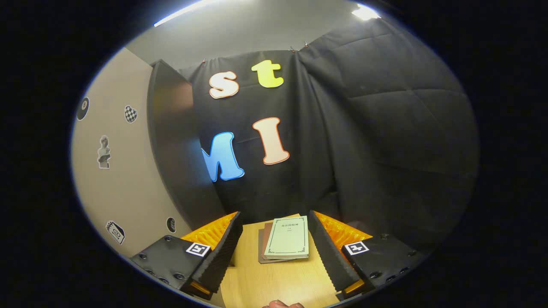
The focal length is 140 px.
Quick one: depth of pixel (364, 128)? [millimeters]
519

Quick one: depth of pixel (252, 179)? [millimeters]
822

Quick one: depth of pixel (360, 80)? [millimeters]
440

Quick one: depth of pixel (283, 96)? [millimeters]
803

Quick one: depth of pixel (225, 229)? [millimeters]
97

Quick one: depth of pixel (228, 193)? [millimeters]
801

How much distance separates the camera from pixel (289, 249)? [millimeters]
415

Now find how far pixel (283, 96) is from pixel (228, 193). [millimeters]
786

